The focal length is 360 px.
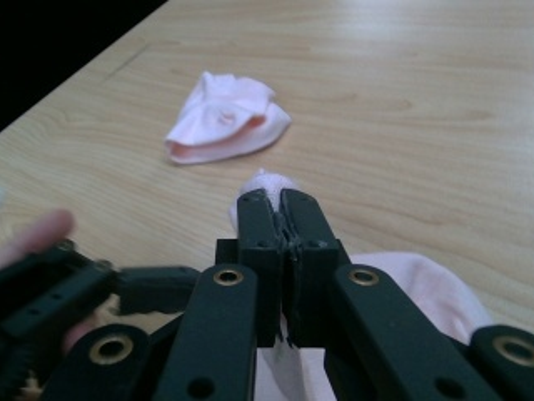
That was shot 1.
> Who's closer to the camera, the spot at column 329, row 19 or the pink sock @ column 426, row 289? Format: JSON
{"result": "pink sock @ column 426, row 289"}
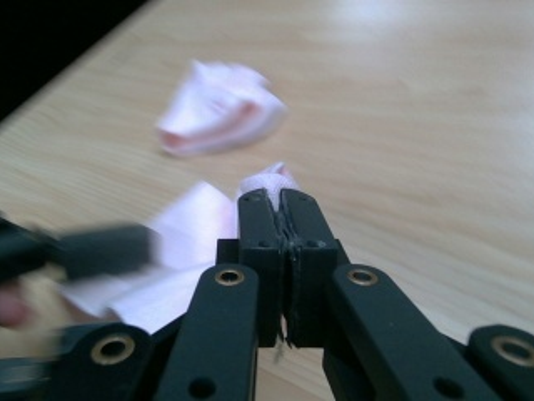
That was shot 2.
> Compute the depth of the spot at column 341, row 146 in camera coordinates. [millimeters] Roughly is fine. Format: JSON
{"result_mm": 244}
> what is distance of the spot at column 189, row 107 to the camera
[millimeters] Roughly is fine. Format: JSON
{"result_mm": 286}
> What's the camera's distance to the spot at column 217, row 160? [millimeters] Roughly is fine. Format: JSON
{"result_mm": 268}
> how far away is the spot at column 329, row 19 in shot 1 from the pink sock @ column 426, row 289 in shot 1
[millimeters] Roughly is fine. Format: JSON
{"result_mm": 307}
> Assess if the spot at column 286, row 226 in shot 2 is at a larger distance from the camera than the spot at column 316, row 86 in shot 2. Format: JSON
{"result": false}
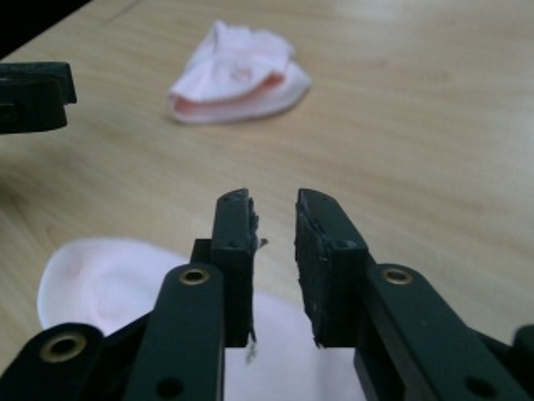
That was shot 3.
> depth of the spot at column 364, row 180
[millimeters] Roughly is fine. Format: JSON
{"result_mm": 201}
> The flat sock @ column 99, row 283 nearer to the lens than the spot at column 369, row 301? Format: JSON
{"result": false}
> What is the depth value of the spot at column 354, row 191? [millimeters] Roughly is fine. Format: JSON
{"result_mm": 198}
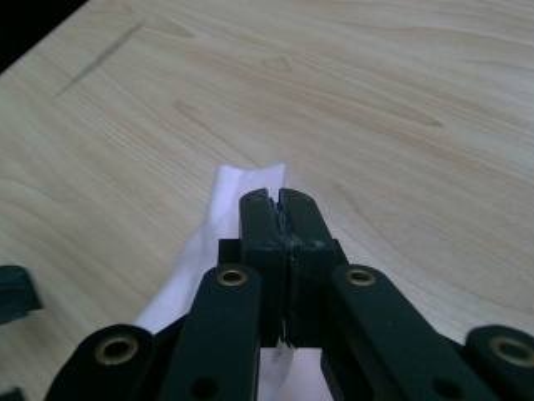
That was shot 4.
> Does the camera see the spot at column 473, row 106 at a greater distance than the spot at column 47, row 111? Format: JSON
{"result": false}
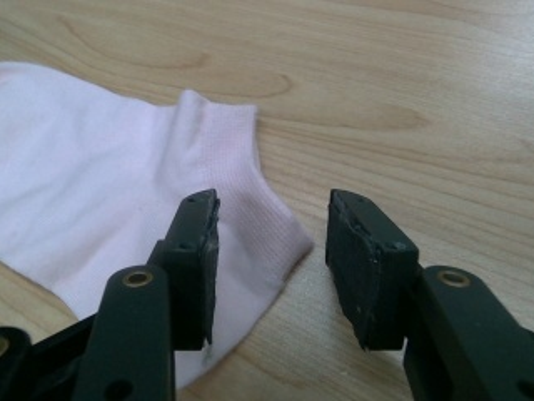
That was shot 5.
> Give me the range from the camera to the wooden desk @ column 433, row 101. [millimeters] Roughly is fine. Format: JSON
{"result_mm": 132}
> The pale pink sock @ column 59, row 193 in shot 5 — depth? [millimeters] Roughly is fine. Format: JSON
{"result_mm": 136}
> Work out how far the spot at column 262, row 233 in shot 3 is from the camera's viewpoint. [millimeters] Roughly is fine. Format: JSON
{"result_mm": 192}
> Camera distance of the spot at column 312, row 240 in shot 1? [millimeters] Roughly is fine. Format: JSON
{"result_mm": 79}
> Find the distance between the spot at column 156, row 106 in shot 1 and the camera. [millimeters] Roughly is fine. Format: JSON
{"result_mm": 358}
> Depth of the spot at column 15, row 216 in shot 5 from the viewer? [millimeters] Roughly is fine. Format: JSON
{"result_mm": 134}
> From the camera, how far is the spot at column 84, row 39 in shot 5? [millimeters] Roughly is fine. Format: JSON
{"result_mm": 177}
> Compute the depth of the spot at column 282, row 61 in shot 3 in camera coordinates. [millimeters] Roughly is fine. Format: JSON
{"result_mm": 248}
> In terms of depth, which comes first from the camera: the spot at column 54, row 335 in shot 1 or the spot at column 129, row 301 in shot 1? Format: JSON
{"result": "spot at column 54, row 335 in shot 1"}
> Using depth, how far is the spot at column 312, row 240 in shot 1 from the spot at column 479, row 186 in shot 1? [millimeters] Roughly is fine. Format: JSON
{"result_mm": 173}
